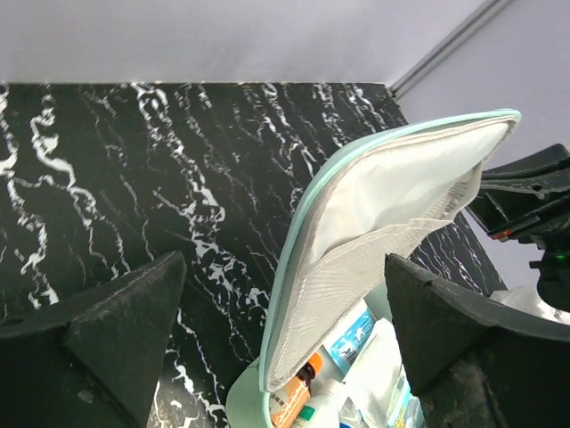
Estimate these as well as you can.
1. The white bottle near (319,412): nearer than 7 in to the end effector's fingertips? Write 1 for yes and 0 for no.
0
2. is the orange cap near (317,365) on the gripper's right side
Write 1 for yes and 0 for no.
1
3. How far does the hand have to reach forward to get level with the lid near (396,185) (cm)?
6.8 cm
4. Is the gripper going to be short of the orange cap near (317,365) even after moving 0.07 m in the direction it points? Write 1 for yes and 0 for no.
0
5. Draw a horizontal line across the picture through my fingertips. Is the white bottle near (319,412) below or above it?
below
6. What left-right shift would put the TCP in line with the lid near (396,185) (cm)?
6.8 cm right
